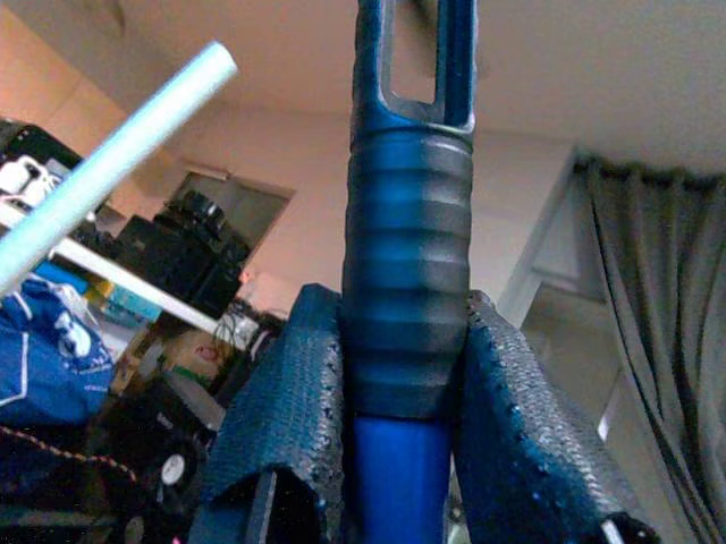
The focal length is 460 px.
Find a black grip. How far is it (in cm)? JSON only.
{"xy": [410, 169], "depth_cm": 7.7}
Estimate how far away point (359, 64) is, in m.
0.085
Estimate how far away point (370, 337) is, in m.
0.076
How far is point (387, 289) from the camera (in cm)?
7.6
